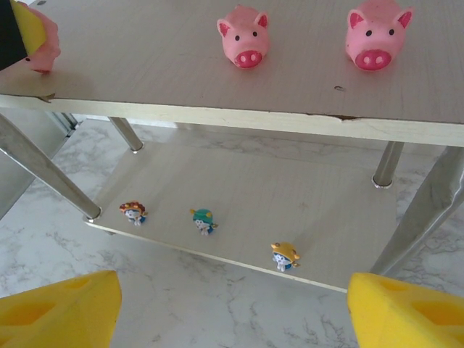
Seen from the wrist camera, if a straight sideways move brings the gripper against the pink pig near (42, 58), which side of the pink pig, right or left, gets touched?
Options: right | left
right
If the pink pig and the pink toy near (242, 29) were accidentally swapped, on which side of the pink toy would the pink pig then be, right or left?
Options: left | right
right
